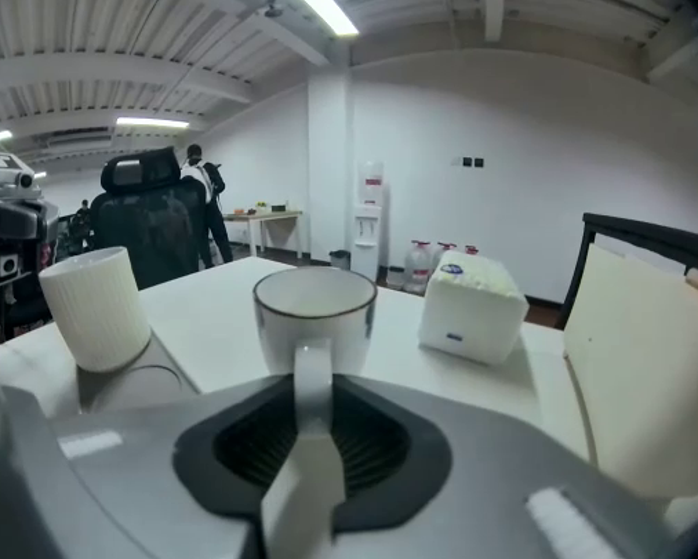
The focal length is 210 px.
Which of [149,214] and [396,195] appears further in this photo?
[396,195]

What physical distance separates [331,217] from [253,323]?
221.8 cm

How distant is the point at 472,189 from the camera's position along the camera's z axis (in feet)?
5.822

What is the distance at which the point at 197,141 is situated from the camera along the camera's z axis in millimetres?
3020

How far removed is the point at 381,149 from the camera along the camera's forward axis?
1.993 meters

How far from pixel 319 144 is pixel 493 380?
2.531 m

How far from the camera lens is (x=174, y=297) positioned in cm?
26.9

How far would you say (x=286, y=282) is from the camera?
0.134 metres

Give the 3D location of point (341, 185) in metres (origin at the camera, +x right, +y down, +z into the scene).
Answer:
(-0.066, -1.017, 2.147)

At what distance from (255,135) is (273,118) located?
0.414 m

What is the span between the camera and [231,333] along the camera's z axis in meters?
0.213

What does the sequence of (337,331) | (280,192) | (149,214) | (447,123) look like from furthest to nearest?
(280,192)
(447,123)
(149,214)
(337,331)

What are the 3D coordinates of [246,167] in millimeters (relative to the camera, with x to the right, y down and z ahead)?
(-1557, -1757, 2757)

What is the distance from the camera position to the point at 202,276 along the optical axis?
1.158ft

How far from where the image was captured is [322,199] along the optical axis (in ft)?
7.507

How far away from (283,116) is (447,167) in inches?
83.86

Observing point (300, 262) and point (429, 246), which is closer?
point (429, 246)

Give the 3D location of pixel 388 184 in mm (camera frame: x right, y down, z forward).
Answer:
(430, -998, 2093)

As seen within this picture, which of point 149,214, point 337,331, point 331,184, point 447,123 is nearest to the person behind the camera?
point 337,331

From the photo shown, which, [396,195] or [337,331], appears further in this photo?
[396,195]

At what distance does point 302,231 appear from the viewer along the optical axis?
271.5 cm

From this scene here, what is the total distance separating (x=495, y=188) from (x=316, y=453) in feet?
7.504

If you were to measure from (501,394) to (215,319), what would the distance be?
320mm
